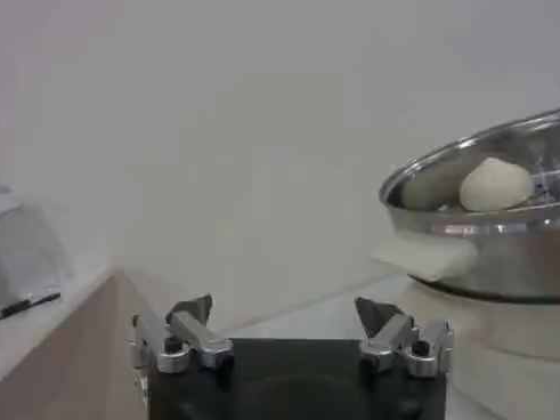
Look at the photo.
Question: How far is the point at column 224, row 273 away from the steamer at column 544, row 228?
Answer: Straight line: 54.0 cm.

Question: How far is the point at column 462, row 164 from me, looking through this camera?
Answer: Close to 48.4 cm.

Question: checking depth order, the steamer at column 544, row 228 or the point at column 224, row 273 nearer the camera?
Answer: It's the steamer at column 544, row 228.

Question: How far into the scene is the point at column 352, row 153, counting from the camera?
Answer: The point at column 352, row 153 sits about 65.3 cm away.

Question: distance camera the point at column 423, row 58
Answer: The camera is 61.3 cm from the point at column 423, row 58.

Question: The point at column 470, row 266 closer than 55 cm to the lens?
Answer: Yep.

